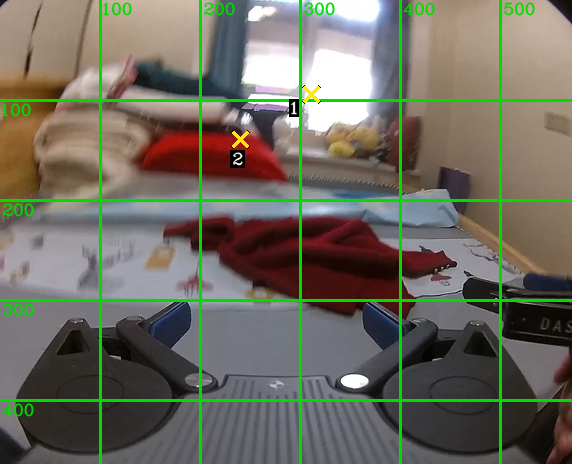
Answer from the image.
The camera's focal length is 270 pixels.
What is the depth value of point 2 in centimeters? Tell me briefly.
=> In this image, the depth of point 2 is roughly 99.8 cm.
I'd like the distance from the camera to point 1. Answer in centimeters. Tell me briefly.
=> The camera is separated from point 1 by 212.8 cm.
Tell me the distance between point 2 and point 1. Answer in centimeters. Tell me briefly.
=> As the crow flies, point 2 to point 1 is 151.3 cm.
